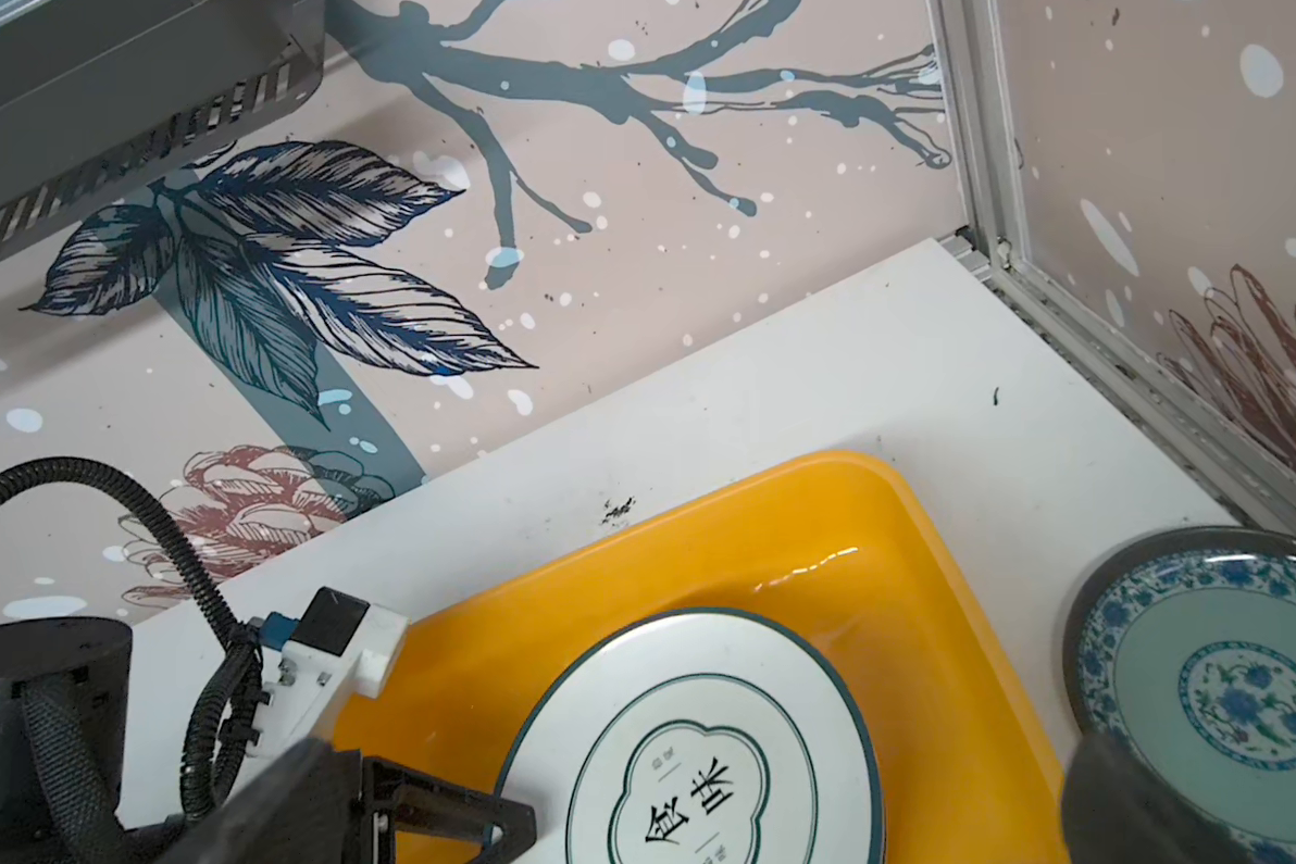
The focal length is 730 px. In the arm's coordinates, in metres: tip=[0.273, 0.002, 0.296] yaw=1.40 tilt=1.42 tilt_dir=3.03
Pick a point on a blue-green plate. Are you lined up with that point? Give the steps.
Blue-green plate: at (1292, 714)
Spot straight below the gripper: below the picture
Offset right in the picture: about 0.160 m
Offset up in the picture: about 0.125 m
Picture right, in the arm's axes = (cos(yaw), sin(yaw)) = (cos(1.40), sin(1.40)) = (0.170, 0.985)
Picture up, in the arm's axes = (-sin(yaw), cos(yaw)) = (-0.985, 0.170)
Move = offset right * picture right + offset up * picture up = 0.160 * (0.170, 0.985) + 0.125 * (-0.985, 0.170) = (-0.096, 0.179) m
Target = tip + move = (0.273, 0.002) + (-0.096, 0.179) = (0.177, 0.181) m
Length of the move = sqrt((-0.096)^2 + 0.179^2) = 0.203 m
Lined up (within 0.02 m)? 0.203 >= 0.02, so no
